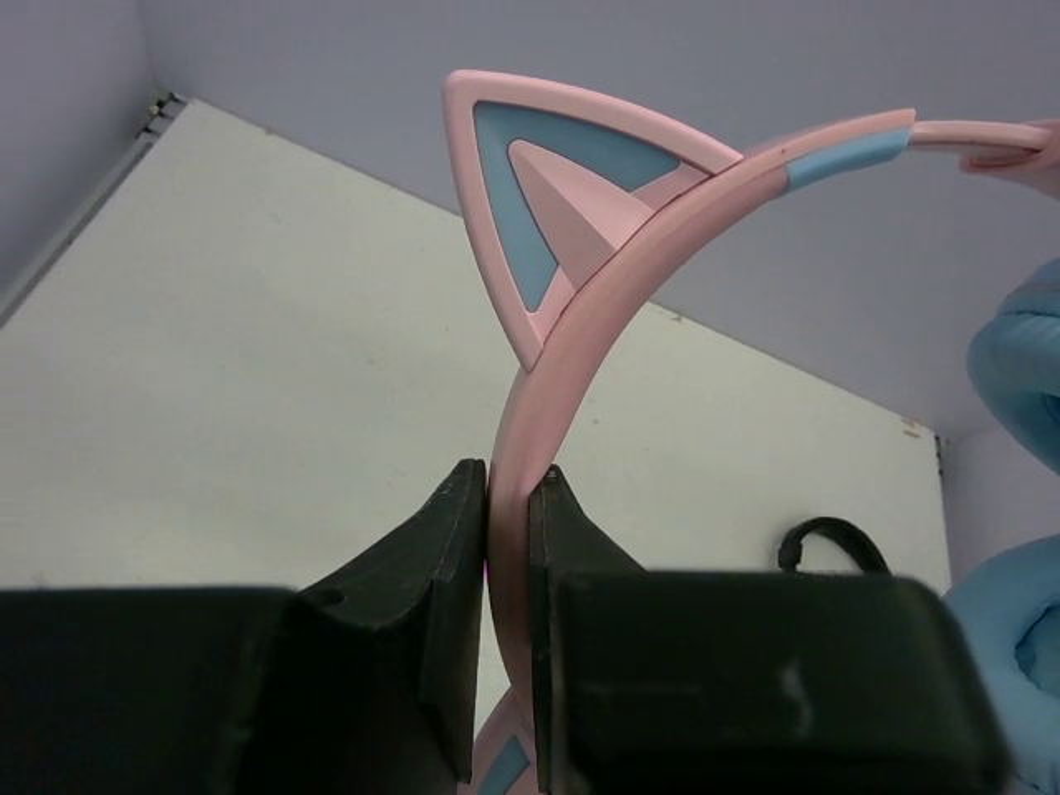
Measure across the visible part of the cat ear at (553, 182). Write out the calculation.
Real size ≈ 4.5 cm
Endpoints: (448, 77), (618, 247)
Apparent size = √((618 − 448)² + (247 − 77)²) = 240 px
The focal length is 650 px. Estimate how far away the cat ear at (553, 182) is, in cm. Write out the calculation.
Depth = focal length × real size ÷ apparent size = 650 × 4.5 ÷ 240 = 12.2 cm
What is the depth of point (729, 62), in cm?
58.7
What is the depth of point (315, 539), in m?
0.587
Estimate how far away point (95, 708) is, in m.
0.031
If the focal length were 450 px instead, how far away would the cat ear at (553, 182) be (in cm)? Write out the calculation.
Depth = focal length × real size ÷ apparent size = 450 × 4.5 ÷ 240 = 8.4 cm
